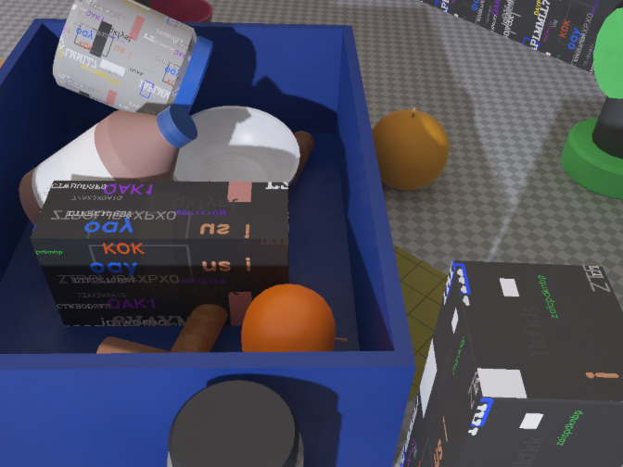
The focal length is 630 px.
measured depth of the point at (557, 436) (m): 0.235
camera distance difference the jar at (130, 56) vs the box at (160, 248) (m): 0.079
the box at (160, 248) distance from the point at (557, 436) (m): 0.274
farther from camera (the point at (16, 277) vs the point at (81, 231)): point at (16, 277)
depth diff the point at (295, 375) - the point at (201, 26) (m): -0.281
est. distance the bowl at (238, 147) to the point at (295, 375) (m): 0.309
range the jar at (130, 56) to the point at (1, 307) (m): 0.218
